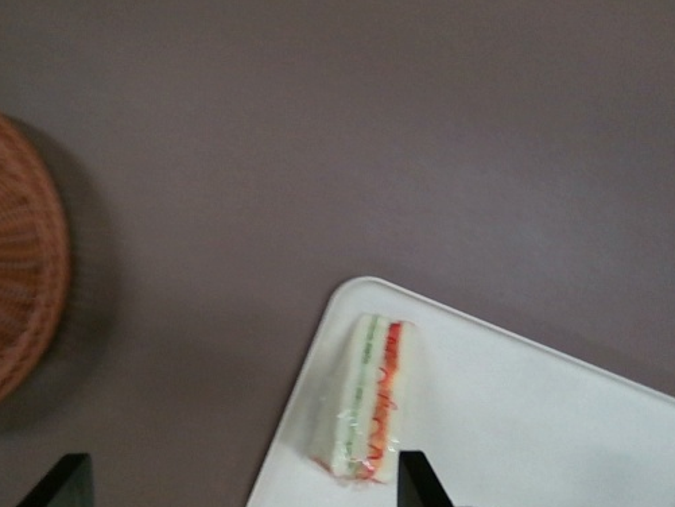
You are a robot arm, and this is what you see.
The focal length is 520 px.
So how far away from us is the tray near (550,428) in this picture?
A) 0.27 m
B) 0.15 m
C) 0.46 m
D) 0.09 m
C)
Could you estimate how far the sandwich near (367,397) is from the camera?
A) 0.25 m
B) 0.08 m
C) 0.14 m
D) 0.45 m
D)
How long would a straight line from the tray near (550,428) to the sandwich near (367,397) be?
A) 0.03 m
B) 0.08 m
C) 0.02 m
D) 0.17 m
D)
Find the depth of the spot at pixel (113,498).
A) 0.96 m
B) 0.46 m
B)
